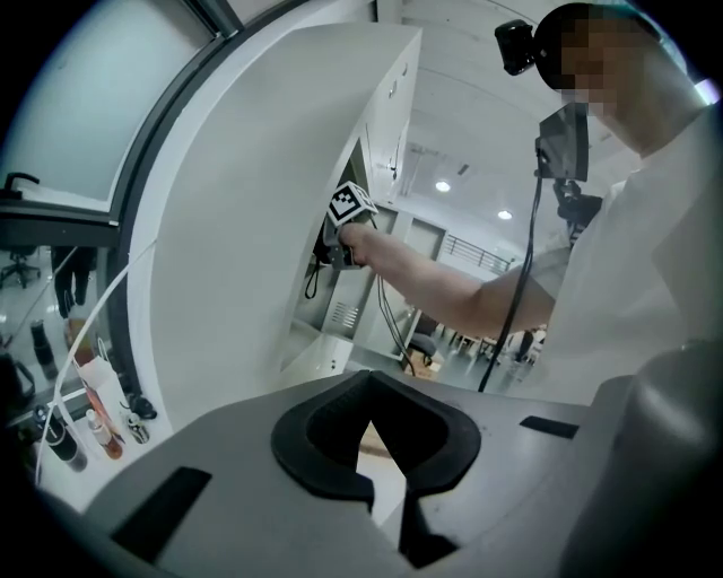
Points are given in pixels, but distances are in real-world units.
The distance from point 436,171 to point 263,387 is 606.2 centimeters.
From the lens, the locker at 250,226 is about 19.6 centimeters away.
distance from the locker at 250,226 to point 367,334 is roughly 40.2 centimeters
